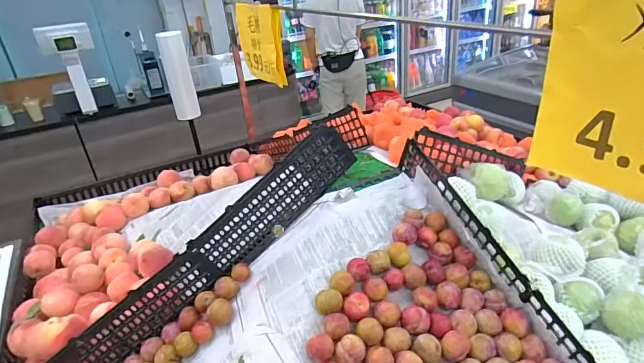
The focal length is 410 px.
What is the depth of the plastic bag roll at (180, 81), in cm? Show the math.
Endpoints: (167, 31), (189, 119)
True span: about 35.0 cm
Span in pixels = sqrt((189 - 167)^2 + (119 - 31)^2) = 91 px
Distance = focal length * true span / span in pixels = 410 * 35.0 / 91 = 157.7 cm
